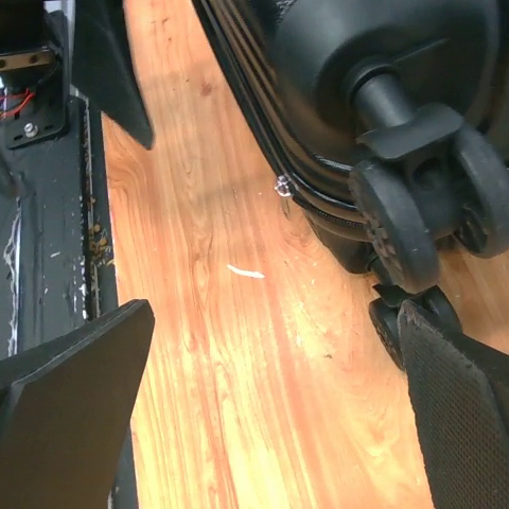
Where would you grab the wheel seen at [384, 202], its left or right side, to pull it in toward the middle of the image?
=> left
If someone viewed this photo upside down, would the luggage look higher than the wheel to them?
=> no
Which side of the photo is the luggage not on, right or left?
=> left
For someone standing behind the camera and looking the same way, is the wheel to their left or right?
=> right
